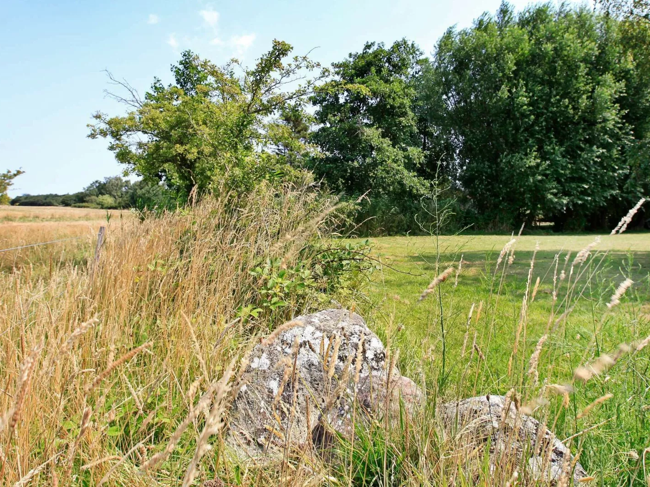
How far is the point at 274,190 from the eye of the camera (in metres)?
4.55

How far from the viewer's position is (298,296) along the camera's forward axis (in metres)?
3.43

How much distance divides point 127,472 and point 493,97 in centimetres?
2136

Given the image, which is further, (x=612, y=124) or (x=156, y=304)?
(x=612, y=124)

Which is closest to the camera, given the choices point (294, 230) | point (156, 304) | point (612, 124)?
point (156, 304)

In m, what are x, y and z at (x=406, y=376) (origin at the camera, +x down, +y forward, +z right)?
(0.77, 2.28, 0.47)

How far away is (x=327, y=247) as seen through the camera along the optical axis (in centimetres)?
400

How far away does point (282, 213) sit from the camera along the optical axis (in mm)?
3967

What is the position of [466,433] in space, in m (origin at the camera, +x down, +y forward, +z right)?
(0.77, 1.58, 0.57)

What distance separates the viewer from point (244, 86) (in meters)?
7.92

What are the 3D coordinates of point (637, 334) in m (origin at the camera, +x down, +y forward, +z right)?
(0.50, 2.19, 1.71)

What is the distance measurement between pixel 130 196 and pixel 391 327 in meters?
25.5

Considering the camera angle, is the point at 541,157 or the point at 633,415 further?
the point at 541,157

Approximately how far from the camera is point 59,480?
1.28 m

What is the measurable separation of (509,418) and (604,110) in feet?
73.0

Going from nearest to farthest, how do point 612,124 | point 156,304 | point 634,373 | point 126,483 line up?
1. point 126,483
2. point 634,373
3. point 156,304
4. point 612,124

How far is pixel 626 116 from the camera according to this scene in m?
20.5

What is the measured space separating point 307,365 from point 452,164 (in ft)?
69.5

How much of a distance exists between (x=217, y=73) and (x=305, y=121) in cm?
290

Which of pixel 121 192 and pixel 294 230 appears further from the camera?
pixel 121 192

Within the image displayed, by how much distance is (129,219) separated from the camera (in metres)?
4.20

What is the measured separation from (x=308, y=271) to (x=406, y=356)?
1033mm

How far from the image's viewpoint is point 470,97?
20128mm
